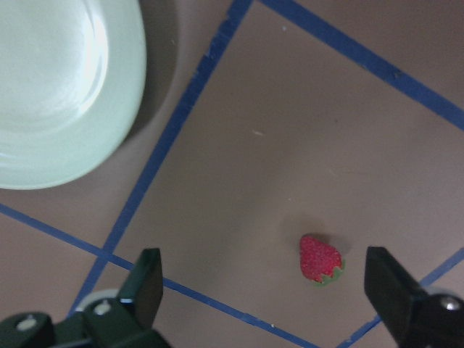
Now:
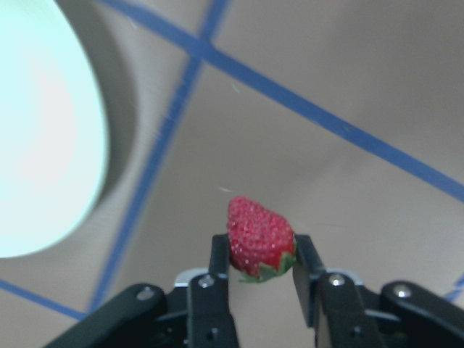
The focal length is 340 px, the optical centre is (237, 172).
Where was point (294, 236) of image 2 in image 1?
moved
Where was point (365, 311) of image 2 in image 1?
on the gripper
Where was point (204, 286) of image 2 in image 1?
on the gripper
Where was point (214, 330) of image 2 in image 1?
on the gripper
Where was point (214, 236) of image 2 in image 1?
moved
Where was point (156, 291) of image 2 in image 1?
on the gripper
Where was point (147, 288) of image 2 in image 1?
on the gripper
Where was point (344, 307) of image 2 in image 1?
on the gripper
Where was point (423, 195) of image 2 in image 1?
out of view
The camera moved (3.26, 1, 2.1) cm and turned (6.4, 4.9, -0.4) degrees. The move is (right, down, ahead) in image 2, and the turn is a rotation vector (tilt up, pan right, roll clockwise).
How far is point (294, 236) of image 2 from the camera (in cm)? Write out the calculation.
Same point in image 1: it moved, so can't triangulate
Depth ~ 14.9 cm
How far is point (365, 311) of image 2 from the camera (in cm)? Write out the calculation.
Same point in image 1: it moves with the camera, so can't triangulate
Depth ~ 9.2 cm
